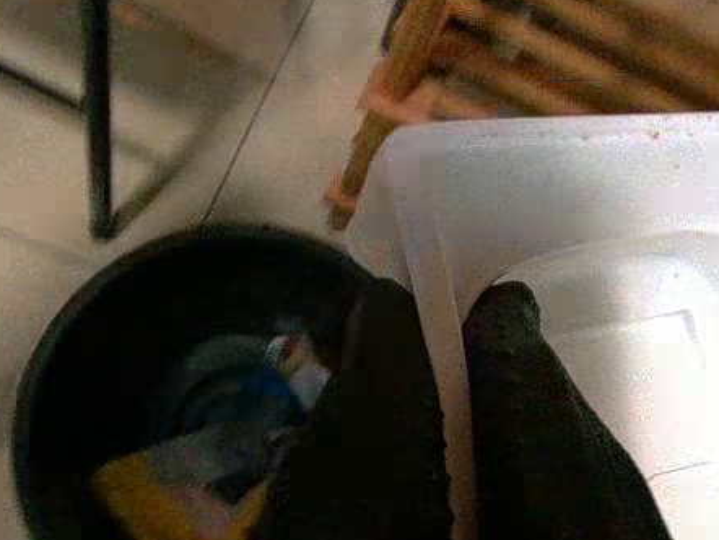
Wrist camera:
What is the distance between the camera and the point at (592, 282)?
Roughly 11.3 cm from the viewpoint.

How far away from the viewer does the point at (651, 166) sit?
Approximately 10.4 cm.

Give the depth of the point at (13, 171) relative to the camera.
That's 67.5 cm.

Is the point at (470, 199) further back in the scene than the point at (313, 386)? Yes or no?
no

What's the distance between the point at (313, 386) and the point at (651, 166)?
52.0 cm or so.

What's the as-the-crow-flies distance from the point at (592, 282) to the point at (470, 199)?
Close to 3.2 cm.

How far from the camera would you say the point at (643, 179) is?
Looks like 10.5 cm.

